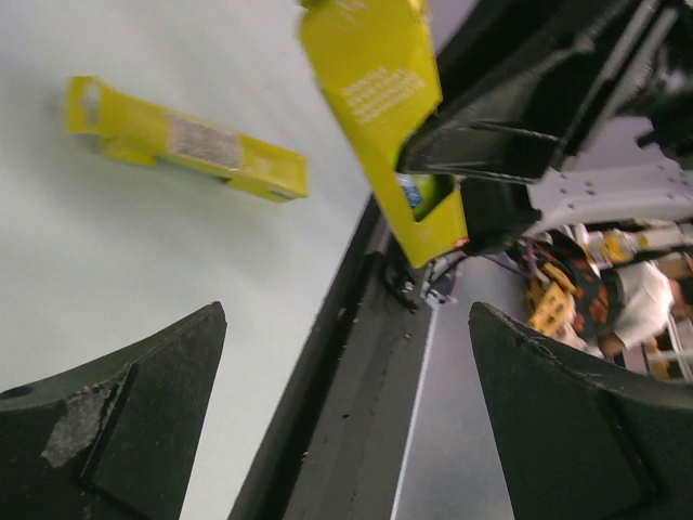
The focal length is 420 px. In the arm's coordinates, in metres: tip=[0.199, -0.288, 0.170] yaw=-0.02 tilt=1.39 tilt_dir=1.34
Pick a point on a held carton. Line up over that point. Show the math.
Held carton: pixel (379, 98)
Going straight down, the gripper lands at: (138, 368)
Gap right in the image ≈ -0.019 m (as if seen from straight overhead; perspective puts the point's pixel right of the landing spot)
Gap up in the image ≈ 0.064 m
Image right, in the arm's axes = (cos(yaw), sin(yaw)) = (cos(-0.02), sin(-0.02)) = (1.000, -0.020)
Image up, in the arm's axes = (-sin(yaw), cos(yaw)) = (0.020, 1.000)
Move = gap right * image right + gap up * image up = -0.019 * (1.000, -0.020) + 0.064 * (0.020, 1.000) = (-0.018, 0.064) m
New position = tip + move = (0.199, -0.288) + (-0.018, 0.064) = (0.181, -0.224) m
Distance to move = sqrt((-0.018)^2 + 0.064^2) = 0.066 m
Lined up already (within 0.02 m)? 0.066 >= 0.02, so no
